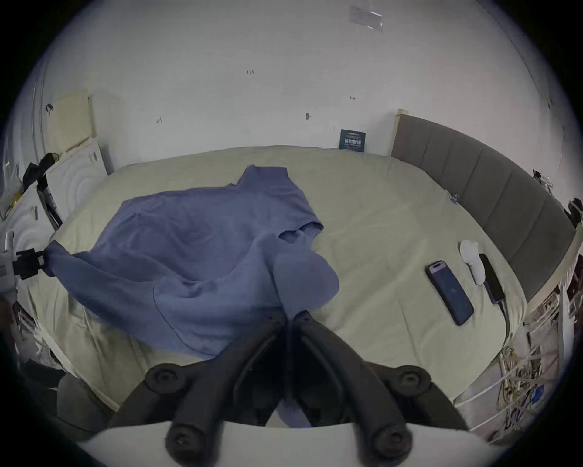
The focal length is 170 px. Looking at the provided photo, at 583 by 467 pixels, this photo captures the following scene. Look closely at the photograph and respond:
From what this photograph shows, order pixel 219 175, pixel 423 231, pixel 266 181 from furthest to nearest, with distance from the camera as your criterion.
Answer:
pixel 219 175
pixel 266 181
pixel 423 231

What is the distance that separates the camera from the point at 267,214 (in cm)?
37.7

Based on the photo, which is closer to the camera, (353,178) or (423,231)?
(423,231)

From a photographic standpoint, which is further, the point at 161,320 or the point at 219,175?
the point at 219,175

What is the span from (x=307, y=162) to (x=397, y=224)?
1.518 feet

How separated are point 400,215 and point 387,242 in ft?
0.450

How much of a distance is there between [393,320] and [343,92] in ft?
3.753

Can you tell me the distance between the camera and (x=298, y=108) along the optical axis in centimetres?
85.1

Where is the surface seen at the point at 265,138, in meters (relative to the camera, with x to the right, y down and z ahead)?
(-0.160, -0.586, 0.953)

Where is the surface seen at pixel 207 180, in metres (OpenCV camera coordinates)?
(-0.297, -0.188, 0.544)

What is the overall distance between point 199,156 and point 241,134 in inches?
11.27

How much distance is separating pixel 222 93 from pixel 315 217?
0.977 m

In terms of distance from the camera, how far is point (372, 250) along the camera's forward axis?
0.326 metres

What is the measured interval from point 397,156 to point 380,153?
0.622 feet

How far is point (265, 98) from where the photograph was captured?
0.795 metres

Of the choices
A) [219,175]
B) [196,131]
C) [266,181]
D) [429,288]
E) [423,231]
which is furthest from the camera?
[196,131]

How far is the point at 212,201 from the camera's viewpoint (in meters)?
0.412

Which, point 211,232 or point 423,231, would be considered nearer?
point 211,232

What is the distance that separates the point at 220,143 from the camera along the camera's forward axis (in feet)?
3.080

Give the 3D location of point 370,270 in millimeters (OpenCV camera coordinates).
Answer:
(144, 67, 290)

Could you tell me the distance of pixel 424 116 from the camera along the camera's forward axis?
2.710 ft

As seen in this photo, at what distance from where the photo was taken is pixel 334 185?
1.722 feet

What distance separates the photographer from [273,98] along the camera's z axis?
79.6cm
